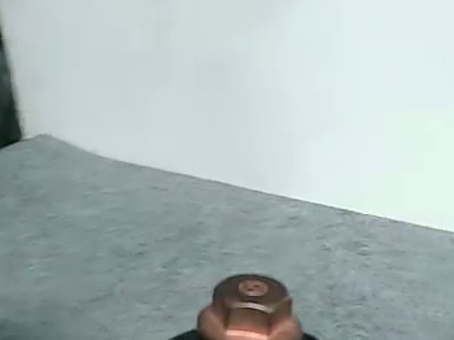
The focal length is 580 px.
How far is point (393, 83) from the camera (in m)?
0.478
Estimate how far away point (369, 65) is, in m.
0.484
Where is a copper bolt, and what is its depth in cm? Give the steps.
Pixel: (249, 319)
Edges: (199, 315), (293, 315)
Size in pixels = 293 - 199 = 94 px
True size ≈ 2.0 cm
Distance = focal length · true size / size in pixels = 580 · 2.0 / 94 = 12.3 cm
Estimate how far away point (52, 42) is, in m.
0.683
